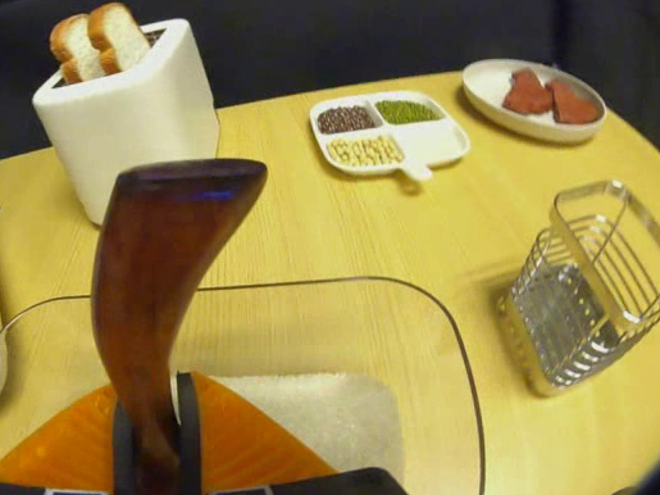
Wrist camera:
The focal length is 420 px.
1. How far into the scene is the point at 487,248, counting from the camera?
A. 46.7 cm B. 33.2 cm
B. 33.2 cm
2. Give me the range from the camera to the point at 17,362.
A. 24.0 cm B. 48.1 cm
A. 24.0 cm
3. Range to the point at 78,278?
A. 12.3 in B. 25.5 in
A. 12.3 in
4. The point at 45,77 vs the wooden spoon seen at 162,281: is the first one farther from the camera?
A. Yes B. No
A. Yes
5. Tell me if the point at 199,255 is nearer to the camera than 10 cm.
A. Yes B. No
A. Yes
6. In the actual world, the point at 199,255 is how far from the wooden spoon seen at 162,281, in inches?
0.4 in.
